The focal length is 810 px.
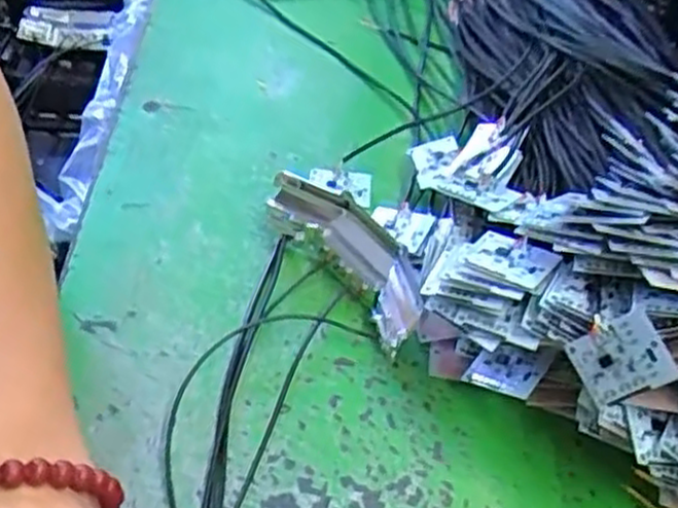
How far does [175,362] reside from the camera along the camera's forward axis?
0.337m

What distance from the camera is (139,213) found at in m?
0.392

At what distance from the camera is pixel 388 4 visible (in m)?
0.560

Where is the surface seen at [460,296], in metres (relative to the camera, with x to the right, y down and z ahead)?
(0.046, 0.016, 0.302)

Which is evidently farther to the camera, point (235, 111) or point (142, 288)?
point (235, 111)

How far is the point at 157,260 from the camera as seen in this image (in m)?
0.373

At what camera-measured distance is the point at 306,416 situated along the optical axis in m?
0.325

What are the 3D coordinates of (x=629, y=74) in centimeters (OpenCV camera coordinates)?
(14.3, -8.8, 39.6)

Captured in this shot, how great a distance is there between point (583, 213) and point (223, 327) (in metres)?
0.157

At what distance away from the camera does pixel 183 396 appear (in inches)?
12.78

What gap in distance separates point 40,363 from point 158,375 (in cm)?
6.1

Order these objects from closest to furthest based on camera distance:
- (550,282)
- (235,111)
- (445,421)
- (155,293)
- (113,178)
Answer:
(550,282), (445,421), (155,293), (113,178), (235,111)

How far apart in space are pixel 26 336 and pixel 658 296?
220mm

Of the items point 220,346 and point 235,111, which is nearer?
point 220,346

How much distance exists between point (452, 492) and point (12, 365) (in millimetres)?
166

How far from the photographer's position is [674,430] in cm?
28.0

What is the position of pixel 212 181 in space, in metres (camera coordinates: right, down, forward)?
(-0.065, -0.037, 0.414)

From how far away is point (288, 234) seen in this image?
1.245 ft

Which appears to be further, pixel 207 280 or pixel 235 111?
pixel 235 111

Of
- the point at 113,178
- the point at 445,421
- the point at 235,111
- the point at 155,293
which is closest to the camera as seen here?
the point at 445,421

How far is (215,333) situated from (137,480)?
0.240 feet

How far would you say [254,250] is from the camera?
0.383 m

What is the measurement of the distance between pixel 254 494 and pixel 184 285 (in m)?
0.105
